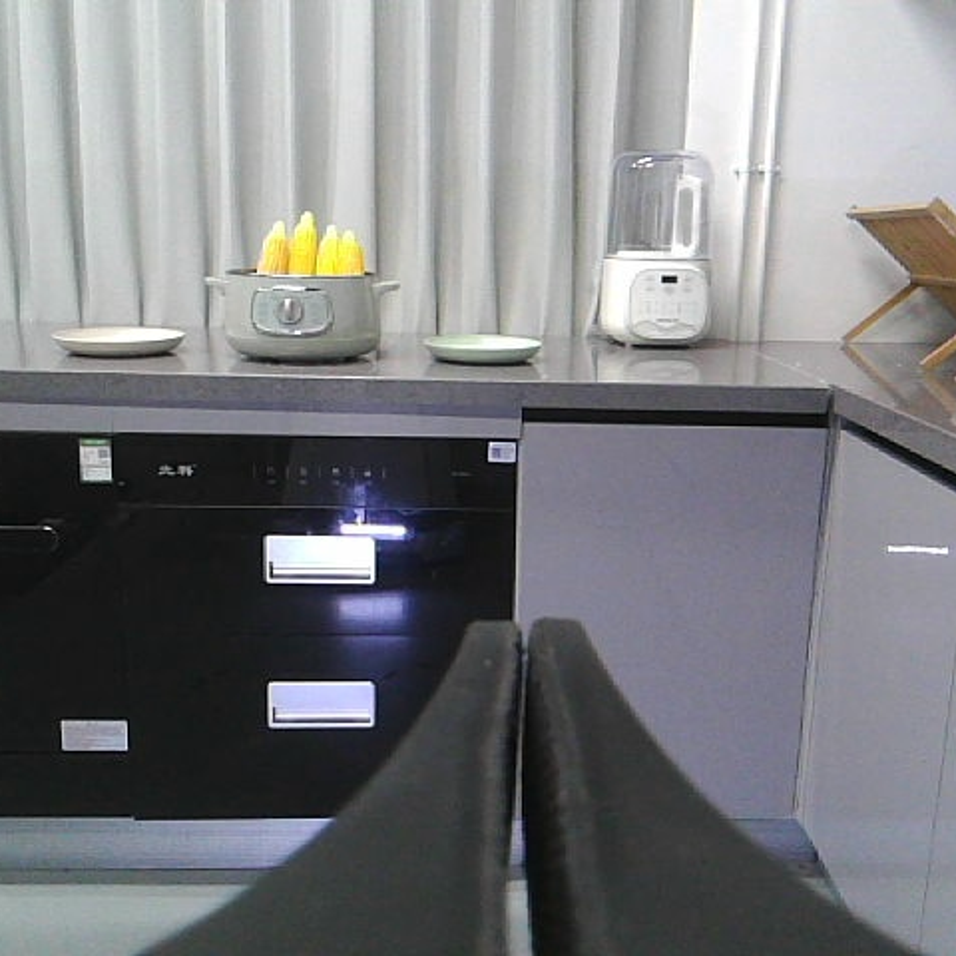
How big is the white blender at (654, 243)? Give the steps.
Actual size: about 36.3 cm
Edges: (653, 343), (656, 152)
Size in pixels = sqrt((656 - 653)^2 + (343 - 152)^2) = 191 px
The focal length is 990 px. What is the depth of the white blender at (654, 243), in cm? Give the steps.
Depth = focal length * actual size / size in pixels = 990 * 36.3 / 191 = 188.2 cm
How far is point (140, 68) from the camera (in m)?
1.91
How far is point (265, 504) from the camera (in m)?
1.47
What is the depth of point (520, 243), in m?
2.03
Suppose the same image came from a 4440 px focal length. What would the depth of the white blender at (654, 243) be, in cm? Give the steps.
Depth = focal length * actual size / size in pixels = 4440 * 36.3 / 191 = 843.8 cm
